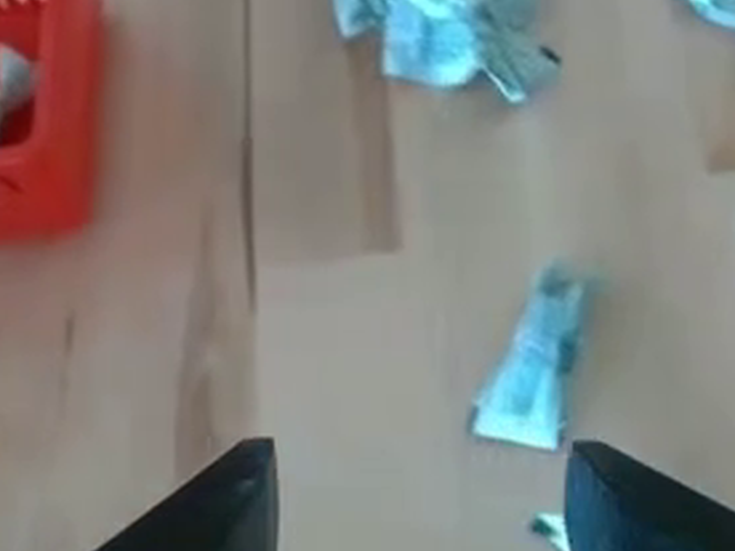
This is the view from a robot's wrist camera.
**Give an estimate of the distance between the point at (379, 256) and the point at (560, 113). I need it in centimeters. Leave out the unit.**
7.0

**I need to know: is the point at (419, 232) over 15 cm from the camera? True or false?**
true

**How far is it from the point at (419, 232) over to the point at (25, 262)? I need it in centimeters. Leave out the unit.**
12.0

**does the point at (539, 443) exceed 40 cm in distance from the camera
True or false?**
false

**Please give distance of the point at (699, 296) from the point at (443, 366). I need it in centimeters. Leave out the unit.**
7.0

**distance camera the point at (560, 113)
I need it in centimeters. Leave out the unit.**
26.1

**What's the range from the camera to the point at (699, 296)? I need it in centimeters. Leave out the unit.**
23.1

